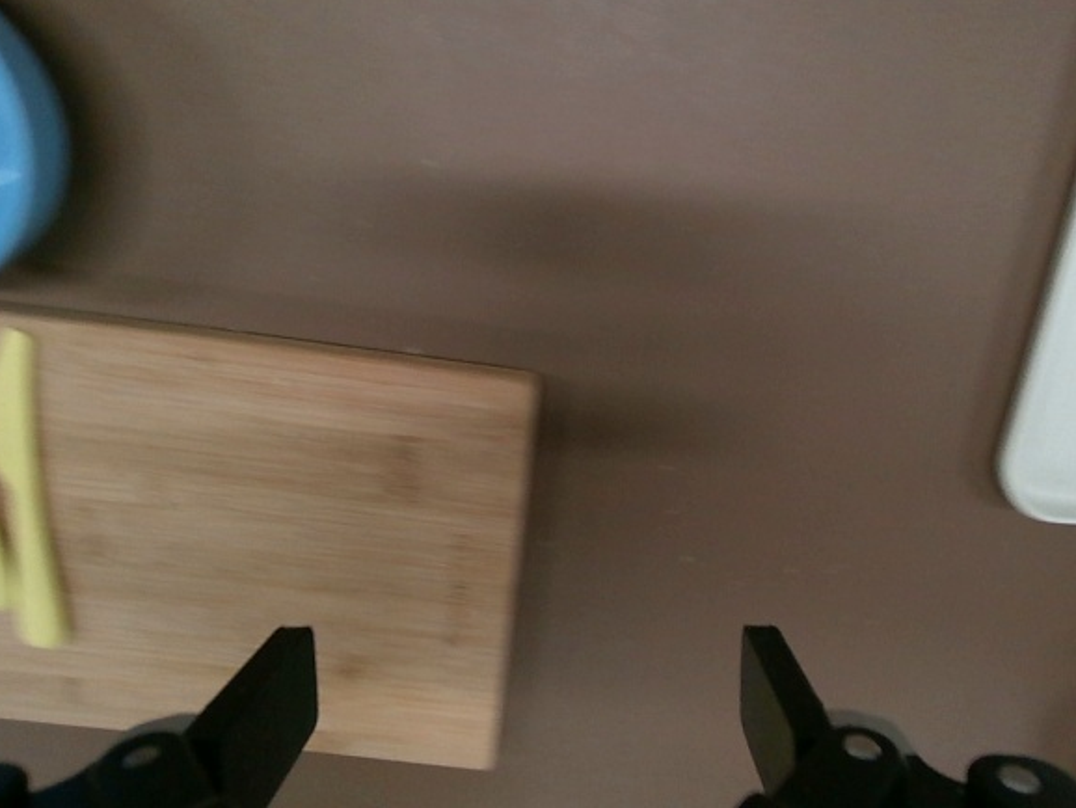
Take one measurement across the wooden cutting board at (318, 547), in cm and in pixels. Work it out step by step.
Real size ≈ 23.2 cm
Endpoints: (53, 519), (516, 569)
Size in the image = sqrt((516 - 53)^2 + (569 - 519)^2) = 466 px
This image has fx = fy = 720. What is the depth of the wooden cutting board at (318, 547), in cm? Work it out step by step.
Distance from the camera = focal length * real size / size in the image = 720 * 23.2 / 466 = 35.8 cm
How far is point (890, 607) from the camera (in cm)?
38.6
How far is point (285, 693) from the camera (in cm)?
13.5
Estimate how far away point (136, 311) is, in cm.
33.7
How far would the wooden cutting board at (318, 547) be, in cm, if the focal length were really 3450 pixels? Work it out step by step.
Distance from the camera = focal length * real size / size in the image = 3450 * 23.2 / 466 = 171.8 cm
